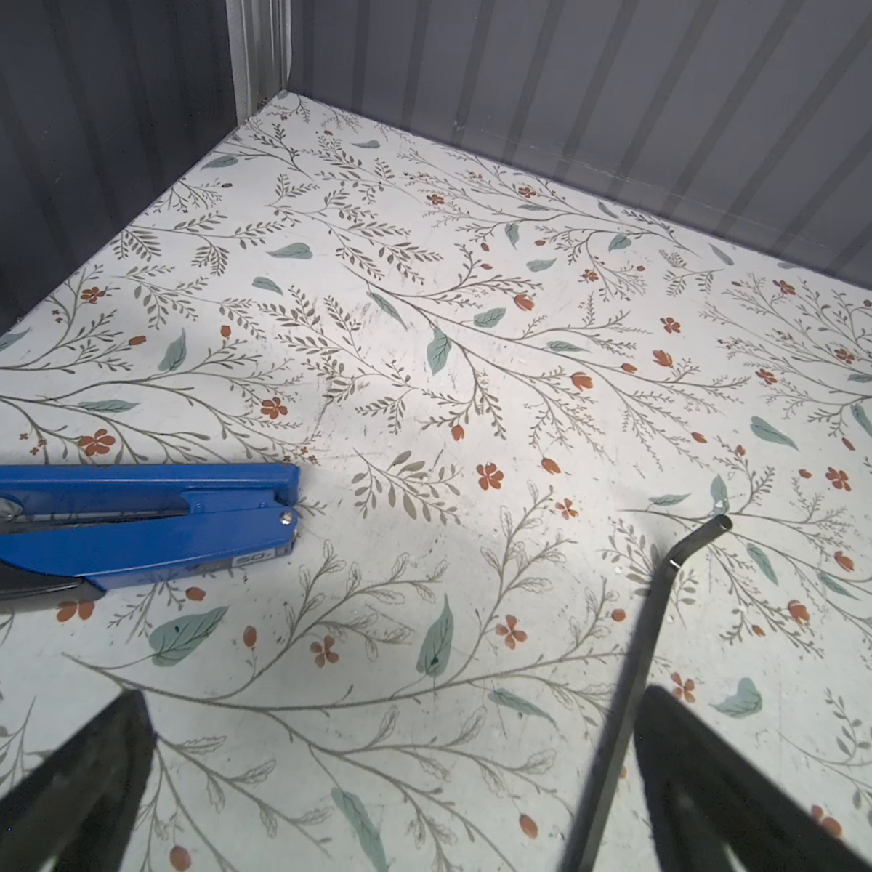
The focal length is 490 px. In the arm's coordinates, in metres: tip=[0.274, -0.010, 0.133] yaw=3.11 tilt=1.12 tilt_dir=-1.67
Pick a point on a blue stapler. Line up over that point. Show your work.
Blue stapler: at (115, 529)
Spot straight below the gripper: (343, 777)
Offset right in the picture ≈ -0.101 m
Offset up in the picture ≈ 0.078 m
Picture right, in the arm's axes = (cos(yaw), sin(yaw)) = (cos(3.11), sin(3.11)) = (-1.000, 0.032)
Picture up, in the arm's axes = (-sin(yaw), cos(yaw)) = (-0.032, -1.000)
Move = offset right × picture right + offset up × picture up = -0.101 × (-1.000, 0.032) + 0.078 × (-0.032, -1.000) = (0.099, -0.081) m
Target = tip + move = (0.274, -0.010) + (0.099, -0.081) = (0.373, -0.091) m
Distance to move = √(0.099² + (-0.081)²) = 0.128 m
Lined up before the move (within 0.02 m)? 0.128 ≥ 0.02, so no
